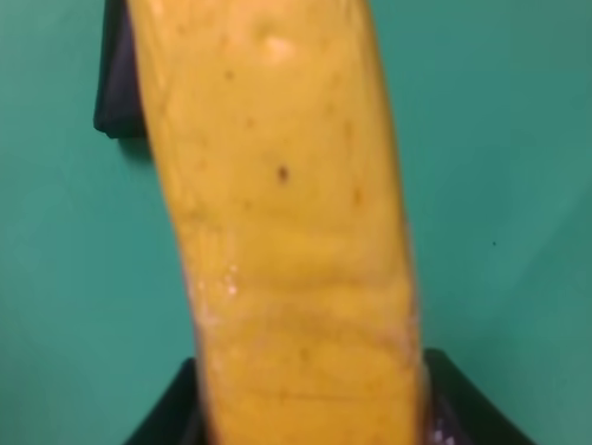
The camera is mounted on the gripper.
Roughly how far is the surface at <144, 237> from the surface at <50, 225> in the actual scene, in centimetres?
about 4.4 cm
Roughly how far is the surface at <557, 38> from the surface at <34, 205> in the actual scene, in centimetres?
about 24.7 cm
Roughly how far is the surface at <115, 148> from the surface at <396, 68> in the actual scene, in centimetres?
about 13.3 cm
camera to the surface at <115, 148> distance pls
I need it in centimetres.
about 32.9 cm
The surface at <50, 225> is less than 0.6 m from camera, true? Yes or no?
yes
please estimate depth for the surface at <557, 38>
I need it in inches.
about 12.6 in
